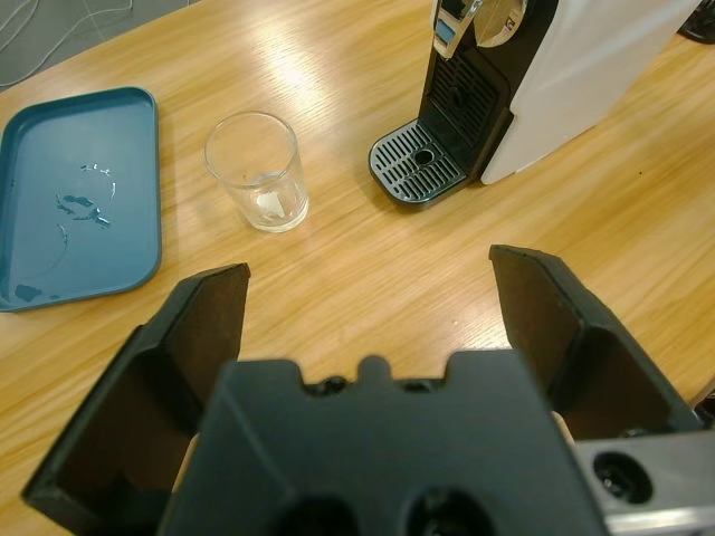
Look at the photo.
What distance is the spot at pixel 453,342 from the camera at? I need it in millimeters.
301 mm
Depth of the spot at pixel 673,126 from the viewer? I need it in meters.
0.38 m
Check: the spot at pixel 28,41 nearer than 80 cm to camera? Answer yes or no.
no
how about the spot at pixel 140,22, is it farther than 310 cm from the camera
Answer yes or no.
no
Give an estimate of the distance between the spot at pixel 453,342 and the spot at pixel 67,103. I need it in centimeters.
49 cm
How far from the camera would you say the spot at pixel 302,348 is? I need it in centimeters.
30 cm
